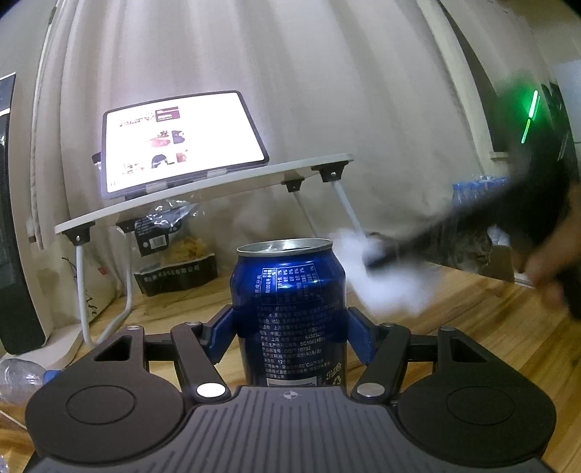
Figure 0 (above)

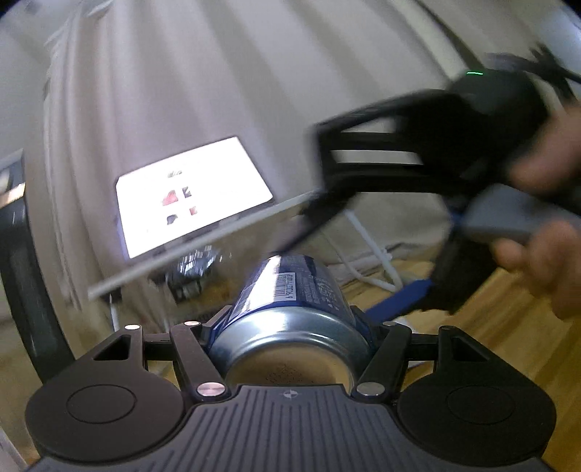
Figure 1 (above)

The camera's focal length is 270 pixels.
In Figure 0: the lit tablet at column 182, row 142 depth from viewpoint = 357 millimetres.
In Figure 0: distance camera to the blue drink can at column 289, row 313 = 112 millimetres.
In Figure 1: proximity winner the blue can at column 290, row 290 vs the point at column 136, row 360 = The point at column 136, row 360.
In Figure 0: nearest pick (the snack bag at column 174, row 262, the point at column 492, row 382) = The point at column 492, row 382.
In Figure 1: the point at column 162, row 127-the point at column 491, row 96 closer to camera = The point at column 491, row 96.
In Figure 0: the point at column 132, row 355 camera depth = 69 millimetres.
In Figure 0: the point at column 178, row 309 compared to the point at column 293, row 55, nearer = The point at column 178, row 309.
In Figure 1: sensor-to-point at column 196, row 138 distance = 721 millimetres.
